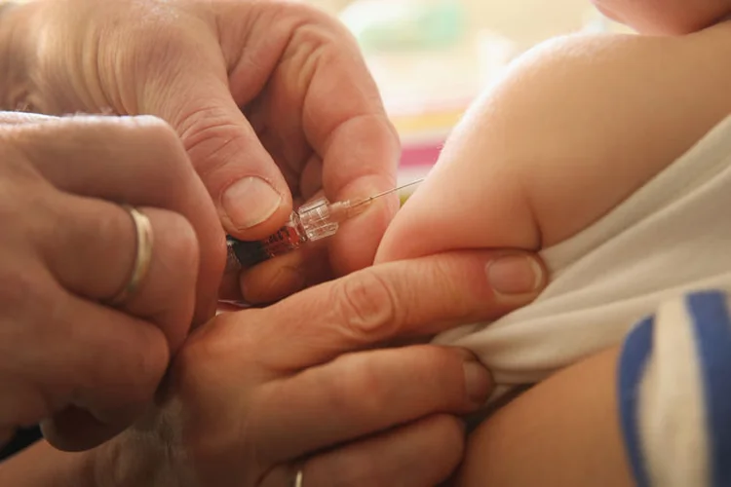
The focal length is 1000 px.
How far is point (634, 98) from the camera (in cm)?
20.2
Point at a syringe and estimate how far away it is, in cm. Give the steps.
Pixel: (298, 229)
Edges: (226, 262), (421, 180)
Apparent size = √((421 − 226)² + (262 − 180)²) = 212 px
True size ≈ 5.8 cm
Distance = focal length × true size / apparent size = 1000 × 5.8 / 212 = 27.4 cm
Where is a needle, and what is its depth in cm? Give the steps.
Pixel: (386, 193)
Edges: (351, 206), (425, 178)
Apparent size = √((425 − 351)² + (206 − 178)²) = 79 px
True size ≈ 2.2 cm
Distance = focal length × true size / apparent size = 1000 × 2.2 / 79 = 27.8 cm
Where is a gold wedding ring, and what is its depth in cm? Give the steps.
Pixel: (138, 256)
Edges: (125, 302), (144, 215)
Apparent size = √((144 − 125)² + (302 − 215)²) = 89 px
True size ≈ 1.8 cm
Distance = focal length × true size / apparent size = 1000 × 1.8 / 89 = 20.2 cm
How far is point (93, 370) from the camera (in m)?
0.200
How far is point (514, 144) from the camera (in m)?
0.209
